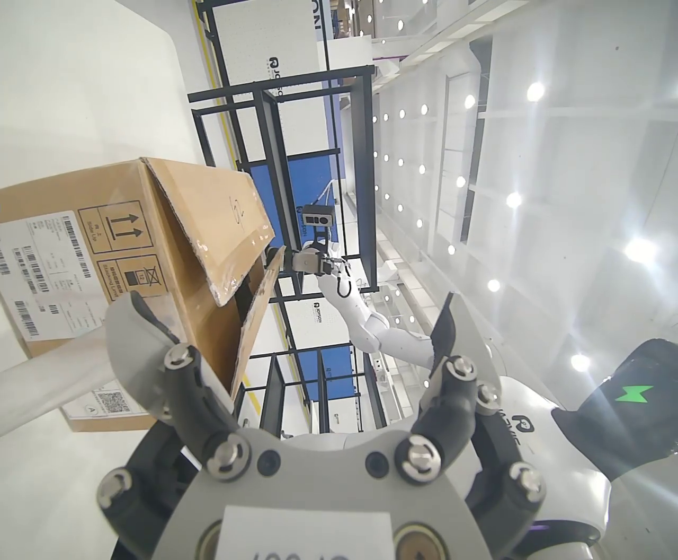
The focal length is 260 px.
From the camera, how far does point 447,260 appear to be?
5.688 m

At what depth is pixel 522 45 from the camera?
3.335 meters

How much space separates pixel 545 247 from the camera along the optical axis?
393.9 centimetres

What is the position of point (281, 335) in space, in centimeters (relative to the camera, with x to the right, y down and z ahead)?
(-65.7, 78.1, 392.3)

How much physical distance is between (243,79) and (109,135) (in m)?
2.857

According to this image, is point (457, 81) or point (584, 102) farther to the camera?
point (457, 81)

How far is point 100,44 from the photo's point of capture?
306mm

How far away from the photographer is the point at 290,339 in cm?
404.0

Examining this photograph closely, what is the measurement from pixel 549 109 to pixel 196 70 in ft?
14.908

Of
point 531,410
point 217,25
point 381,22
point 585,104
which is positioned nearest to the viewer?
point 531,410

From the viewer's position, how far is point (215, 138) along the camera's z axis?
2.350 metres

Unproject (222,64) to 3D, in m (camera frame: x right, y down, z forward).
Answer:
(-1.000, -2.156, 2.366)

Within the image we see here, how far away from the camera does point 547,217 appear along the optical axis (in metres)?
3.798

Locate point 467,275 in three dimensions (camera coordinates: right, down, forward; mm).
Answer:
(3064, -199, 5352)

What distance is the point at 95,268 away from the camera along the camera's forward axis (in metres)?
0.182

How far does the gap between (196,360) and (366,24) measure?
6.142 metres

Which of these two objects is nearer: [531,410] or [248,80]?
[531,410]

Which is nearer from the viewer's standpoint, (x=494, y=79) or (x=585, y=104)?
(x=585, y=104)

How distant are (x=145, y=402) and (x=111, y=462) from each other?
1.059 ft

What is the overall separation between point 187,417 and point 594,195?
5.021 meters

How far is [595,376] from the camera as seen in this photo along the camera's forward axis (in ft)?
11.698

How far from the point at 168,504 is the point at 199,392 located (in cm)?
3.2

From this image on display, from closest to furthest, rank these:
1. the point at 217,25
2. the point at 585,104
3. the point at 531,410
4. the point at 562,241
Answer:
the point at 531,410
the point at 217,25
the point at 585,104
the point at 562,241
